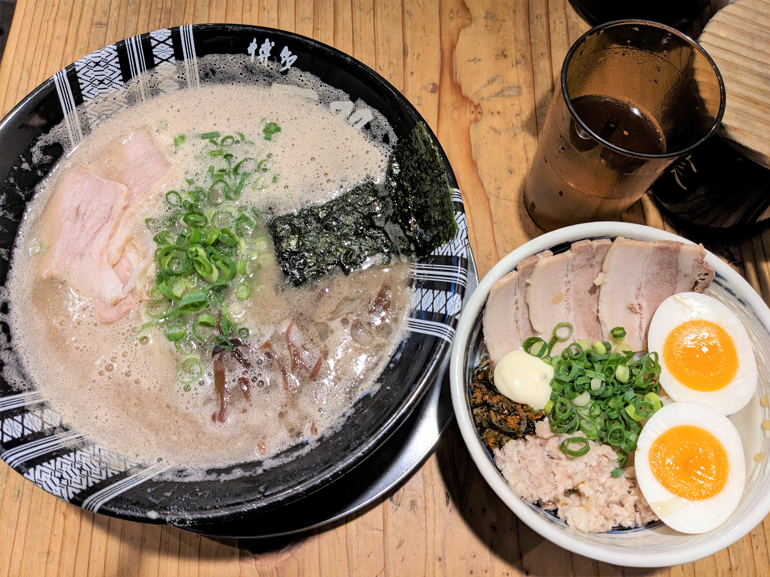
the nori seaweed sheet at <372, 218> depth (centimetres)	29.5
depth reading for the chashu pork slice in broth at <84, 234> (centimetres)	29.1
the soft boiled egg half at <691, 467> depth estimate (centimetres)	26.3
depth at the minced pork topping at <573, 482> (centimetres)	26.1
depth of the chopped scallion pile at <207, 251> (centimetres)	27.9
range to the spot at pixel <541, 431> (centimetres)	26.7
